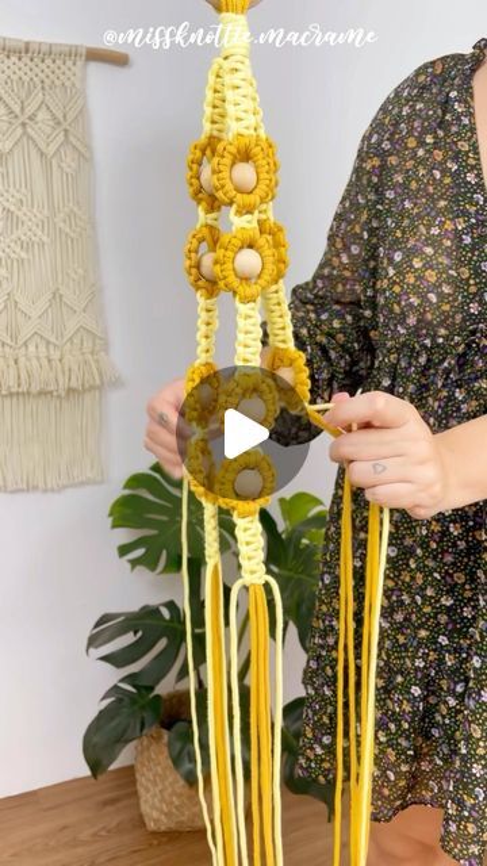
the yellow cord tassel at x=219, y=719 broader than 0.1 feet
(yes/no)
no
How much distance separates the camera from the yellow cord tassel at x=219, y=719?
about 4.4 feet
